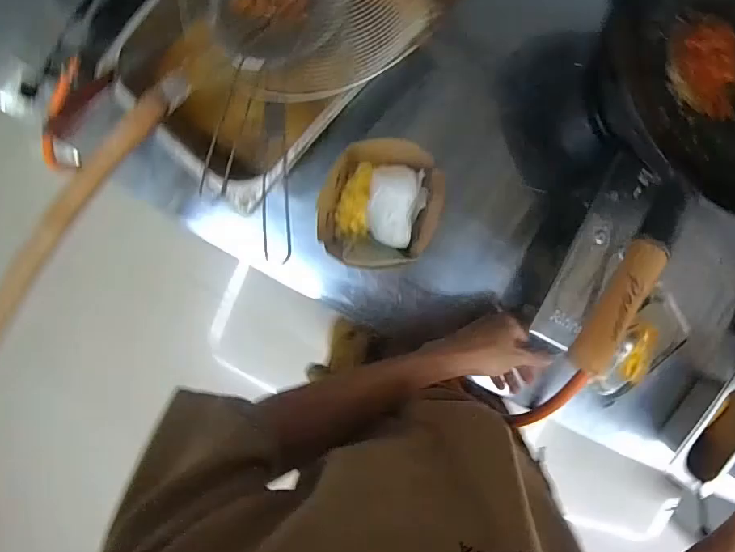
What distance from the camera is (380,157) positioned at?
528 mm

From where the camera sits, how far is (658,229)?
387 mm

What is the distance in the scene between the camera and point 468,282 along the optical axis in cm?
61.4

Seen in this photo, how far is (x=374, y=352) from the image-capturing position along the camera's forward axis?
2.252 feet

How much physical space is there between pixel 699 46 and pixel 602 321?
37.0cm

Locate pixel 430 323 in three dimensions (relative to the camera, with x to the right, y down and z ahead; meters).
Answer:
(0.081, 0.062, 0.640)

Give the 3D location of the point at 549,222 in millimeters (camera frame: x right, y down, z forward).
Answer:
(239, -73, 625)

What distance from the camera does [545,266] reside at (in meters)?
0.65

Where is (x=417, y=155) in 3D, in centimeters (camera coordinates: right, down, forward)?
(4.9, -12.7, 51.8)

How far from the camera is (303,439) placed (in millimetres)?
433

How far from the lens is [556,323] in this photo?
20.91 inches

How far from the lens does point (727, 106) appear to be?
446 mm

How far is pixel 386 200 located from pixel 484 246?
0.16m

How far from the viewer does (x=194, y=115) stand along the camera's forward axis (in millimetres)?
514
